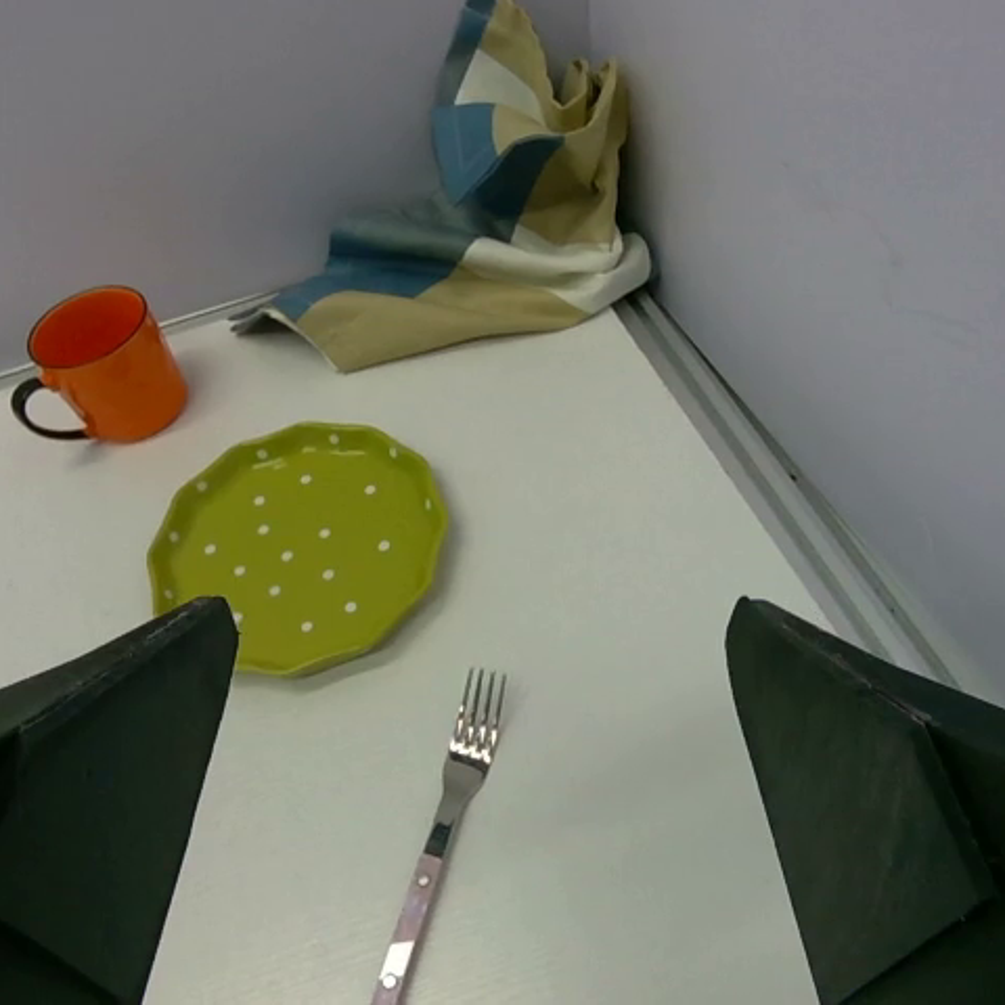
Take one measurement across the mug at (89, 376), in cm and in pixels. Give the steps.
True span ≈ 11.0 cm
Endpoints: (56, 306), (120, 441)
Apparent span = √((120 - 56)² + (441 - 306)²) = 149 px
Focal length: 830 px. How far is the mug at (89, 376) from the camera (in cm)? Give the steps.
Distance from the camera = focal length · true span / apparent span = 830 · 11.0 / 149 = 61.3 cm
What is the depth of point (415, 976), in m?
0.382
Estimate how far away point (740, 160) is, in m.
0.507
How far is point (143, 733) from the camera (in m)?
0.112
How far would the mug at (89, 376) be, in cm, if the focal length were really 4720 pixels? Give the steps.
Distance from the camera = focal length · true span / apparent span = 4720 · 11.0 / 149 = 348.5 cm
